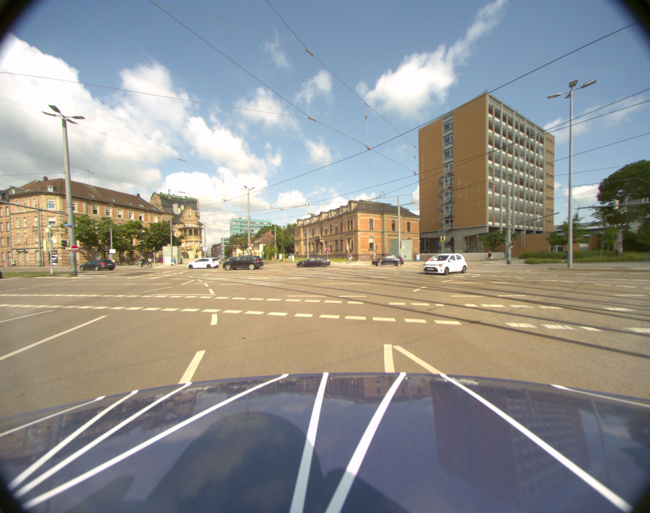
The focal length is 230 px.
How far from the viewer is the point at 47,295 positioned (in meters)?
11.4

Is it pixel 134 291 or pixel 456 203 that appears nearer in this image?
pixel 134 291

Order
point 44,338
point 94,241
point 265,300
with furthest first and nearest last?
1. point 94,241
2. point 265,300
3. point 44,338

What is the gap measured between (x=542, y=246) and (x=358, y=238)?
38.2 m

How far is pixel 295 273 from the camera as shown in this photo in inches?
819

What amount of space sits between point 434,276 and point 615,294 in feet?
25.8

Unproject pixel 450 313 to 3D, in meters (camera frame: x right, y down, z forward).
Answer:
(3.48, 1.52, 6.39)

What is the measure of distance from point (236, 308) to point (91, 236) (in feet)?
199

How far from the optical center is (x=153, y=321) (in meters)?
6.01

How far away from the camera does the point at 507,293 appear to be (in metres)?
9.20

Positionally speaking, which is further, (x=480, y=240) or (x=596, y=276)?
(x=480, y=240)

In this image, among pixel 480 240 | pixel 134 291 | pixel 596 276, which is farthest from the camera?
pixel 480 240

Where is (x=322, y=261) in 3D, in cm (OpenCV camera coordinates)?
(-45, 37, 2920)

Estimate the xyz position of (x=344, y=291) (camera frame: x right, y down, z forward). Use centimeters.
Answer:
(83, 148, 1031)

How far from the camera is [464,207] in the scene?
5615 centimetres

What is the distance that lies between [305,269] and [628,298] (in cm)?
2133

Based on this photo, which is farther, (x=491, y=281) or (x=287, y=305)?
(x=491, y=281)

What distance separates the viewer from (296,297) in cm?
923

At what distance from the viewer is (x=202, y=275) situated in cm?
2074

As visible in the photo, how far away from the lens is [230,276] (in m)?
19.2

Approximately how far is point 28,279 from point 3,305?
15902mm

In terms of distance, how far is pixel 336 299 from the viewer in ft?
28.4

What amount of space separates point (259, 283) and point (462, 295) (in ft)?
35.2
